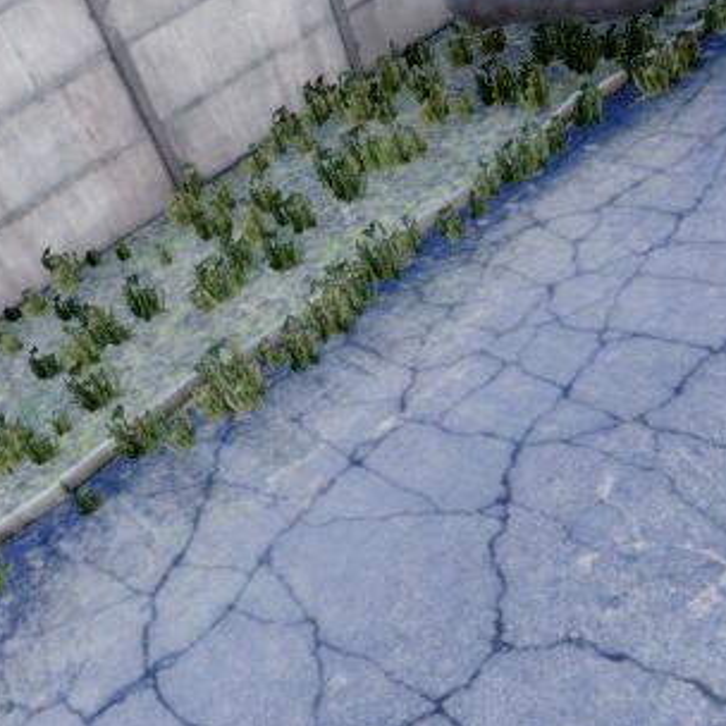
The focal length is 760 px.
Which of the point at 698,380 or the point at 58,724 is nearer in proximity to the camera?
the point at 58,724

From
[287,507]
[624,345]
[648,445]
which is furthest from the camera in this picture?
[624,345]

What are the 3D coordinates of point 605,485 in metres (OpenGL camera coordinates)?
(1.19, -0.63, -4.25)

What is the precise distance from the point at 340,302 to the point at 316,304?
193 millimetres

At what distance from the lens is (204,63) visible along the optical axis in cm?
889

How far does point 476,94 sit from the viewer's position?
842 cm

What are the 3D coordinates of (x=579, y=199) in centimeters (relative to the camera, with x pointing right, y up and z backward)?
(161, 129, -651)

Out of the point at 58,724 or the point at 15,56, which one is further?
the point at 15,56

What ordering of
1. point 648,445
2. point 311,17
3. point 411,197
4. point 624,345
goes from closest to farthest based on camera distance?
point 648,445 < point 624,345 < point 411,197 < point 311,17

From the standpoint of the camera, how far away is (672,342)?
4.95 meters

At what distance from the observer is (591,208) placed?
6348 mm

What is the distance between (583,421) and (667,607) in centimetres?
124

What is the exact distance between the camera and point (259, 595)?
13.9ft

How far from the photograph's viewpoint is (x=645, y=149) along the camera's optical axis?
680 cm

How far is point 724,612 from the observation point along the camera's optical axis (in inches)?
141

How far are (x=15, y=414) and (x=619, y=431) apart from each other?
4.96 meters

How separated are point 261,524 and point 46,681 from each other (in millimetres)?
1555

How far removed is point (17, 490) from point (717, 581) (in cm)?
464

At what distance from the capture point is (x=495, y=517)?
427 cm

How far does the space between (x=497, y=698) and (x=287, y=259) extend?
14.6 ft

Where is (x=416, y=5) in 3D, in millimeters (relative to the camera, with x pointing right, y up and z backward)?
(602, 4750, -10570)

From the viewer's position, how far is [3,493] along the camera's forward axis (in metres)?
5.65

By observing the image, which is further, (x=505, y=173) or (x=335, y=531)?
(x=505, y=173)
